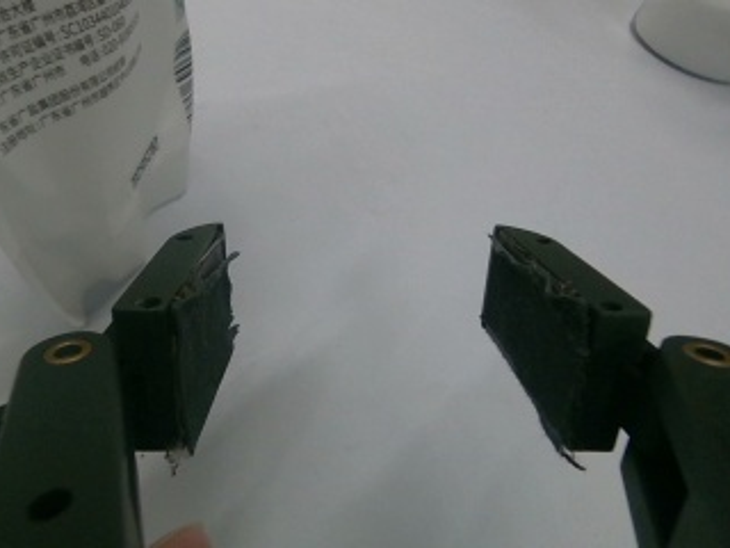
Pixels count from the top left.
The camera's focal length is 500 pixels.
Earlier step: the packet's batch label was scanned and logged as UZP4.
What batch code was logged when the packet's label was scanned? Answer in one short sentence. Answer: The logged batch code was UZP4.
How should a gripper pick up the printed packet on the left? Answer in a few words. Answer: Gently, without squeezing or puncturing it.
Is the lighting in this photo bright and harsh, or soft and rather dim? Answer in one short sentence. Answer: The lighting is soft and rather dim.
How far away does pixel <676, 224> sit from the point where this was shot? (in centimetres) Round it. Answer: 21 cm.
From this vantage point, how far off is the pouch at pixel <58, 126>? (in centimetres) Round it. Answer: 9 cm.
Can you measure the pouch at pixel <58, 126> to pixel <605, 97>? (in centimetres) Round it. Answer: 26 cm.
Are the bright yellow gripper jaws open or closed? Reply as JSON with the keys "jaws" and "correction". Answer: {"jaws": "open", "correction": "The gripper jaws are black or very dark, not bright yellow."}
